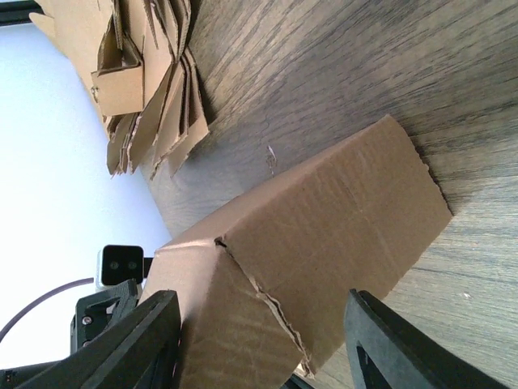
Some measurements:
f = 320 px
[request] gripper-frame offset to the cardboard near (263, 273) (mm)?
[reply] Right: 0 millimeters, then up: 12 millimeters, then forward: 2 millimeters
